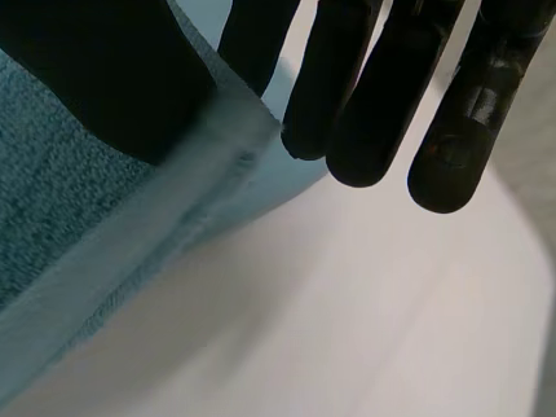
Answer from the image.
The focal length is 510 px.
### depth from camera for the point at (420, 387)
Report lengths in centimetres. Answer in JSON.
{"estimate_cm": 30.2}

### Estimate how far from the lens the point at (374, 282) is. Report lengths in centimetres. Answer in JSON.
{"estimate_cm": 31.3}

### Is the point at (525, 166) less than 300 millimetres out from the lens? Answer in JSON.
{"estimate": false}

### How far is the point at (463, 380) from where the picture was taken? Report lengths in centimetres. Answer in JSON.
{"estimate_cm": 33.6}

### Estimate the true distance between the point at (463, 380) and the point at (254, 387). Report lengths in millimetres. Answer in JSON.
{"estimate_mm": 177}

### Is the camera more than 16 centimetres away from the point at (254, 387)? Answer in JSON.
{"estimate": true}

